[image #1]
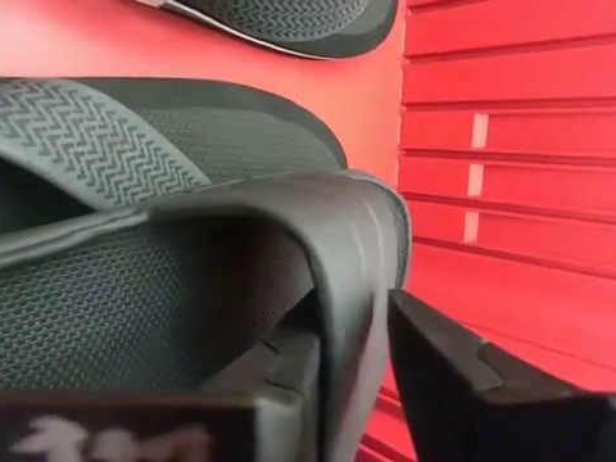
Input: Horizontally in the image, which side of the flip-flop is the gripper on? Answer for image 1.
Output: right
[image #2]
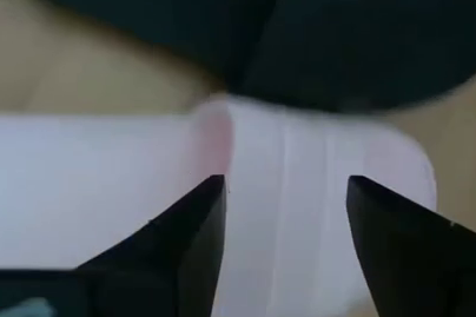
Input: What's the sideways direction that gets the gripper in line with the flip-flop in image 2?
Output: right
